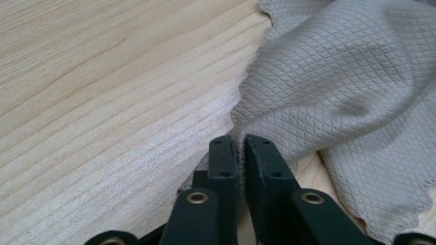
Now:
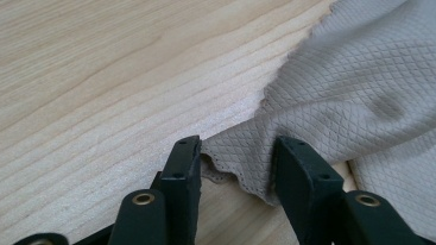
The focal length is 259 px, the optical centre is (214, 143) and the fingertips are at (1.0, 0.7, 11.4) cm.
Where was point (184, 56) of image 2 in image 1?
[151, 54]
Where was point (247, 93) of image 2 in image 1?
[214, 85]
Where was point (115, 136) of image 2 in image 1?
[84, 135]
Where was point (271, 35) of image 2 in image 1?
[234, 29]
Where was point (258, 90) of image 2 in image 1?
[225, 83]
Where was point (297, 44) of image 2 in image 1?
[260, 36]
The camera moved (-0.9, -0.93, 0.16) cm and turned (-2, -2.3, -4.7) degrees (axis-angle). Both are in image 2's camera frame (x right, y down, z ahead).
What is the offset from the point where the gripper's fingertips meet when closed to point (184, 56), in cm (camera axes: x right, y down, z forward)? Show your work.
Match in image 1: (151, 54)
Lens distortion: small
With the camera's turn undone = (151, 54) rotated by (2, 2.3, 4.7) degrees = (169, 40)
Shift in y = 40 - 56 = -16 px
Pixels from centre = 40 - 143 = -103 px
Depth = (focal length × move down - pixels from centre × move ahead) / shift = (259 × (-0.93) - (-103) × 0.16) / (-16) = (-240.87 - (-16.48)) / (-16) = -224.39 / (-16) = 14.0 cm
Right of the camera = (x - centre x) × depth / focal length = (184 - 214) × 14.0 / 259 = -1.6 cm
Down from the camera = (y - centre y) × depth / focal length = (56 - 143) × 14.0 / 259 = -4.7 cm
Offset = (right, down, depth) - fingertips = (-1.6, -4.7, 14.0) - (1.0, 0.7, 11.4) = (-2.6, -5.4, 2.6) cm
Would closing now pinch that exact spot? no
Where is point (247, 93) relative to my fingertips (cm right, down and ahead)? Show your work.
Match in image 1: (214, 85)
Lens distortion: small
With the camera's turn undone = (214, 85) rotated by (2, 2.3, 4.7) degrees = (230, 76)
Shift in x = 230 - 247 = -17 px
Pixels from centre = 230 - 214 = 16 px
Depth = (focal length × move right - pixels from centre × move ahead) / shift = (259 × (-0.9) - 16 × 0.16) / (-17) = (-233.1 - 2.56) / (-17) = -235.66 / (-17) = 13.9 cm
Right of the camera = (x - centre x) × depth / focal length = (247 - 214) × 13.9 / 259 = 1.8 cm
Down from the camera = (y - centre y) × depth / focal length = (93 - 143) × 13.9 / 259 = -2.7 cm
Offset = (right, down, depth) - fingertips = (1.8, -2.7, 13.9) - (1.0, 0.7, 11.4) = (0.8, -3.4, 2.5) cm
Would closing now pinch that exact spot? no
